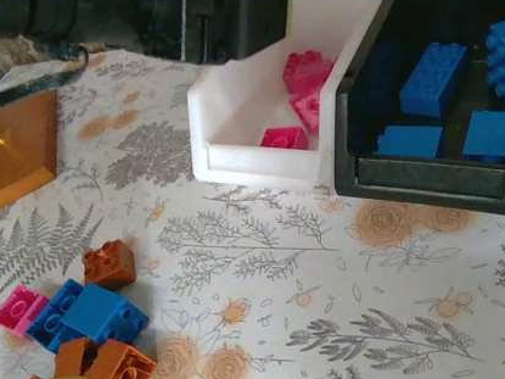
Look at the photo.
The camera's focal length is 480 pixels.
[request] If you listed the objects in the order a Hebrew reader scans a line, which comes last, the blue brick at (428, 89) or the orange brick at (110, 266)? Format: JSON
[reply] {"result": "the orange brick"}
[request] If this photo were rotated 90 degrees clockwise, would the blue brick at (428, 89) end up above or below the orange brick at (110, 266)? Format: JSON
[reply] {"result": "below"}
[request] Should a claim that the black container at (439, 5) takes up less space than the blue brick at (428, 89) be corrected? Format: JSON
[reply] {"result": "yes"}
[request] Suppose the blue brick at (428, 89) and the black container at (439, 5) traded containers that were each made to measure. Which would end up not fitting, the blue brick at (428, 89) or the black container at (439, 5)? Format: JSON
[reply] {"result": "the black container"}
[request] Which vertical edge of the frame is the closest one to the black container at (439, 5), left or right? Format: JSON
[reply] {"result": "right"}
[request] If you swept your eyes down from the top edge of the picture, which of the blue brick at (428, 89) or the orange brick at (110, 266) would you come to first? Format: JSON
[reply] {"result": "the blue brick"}
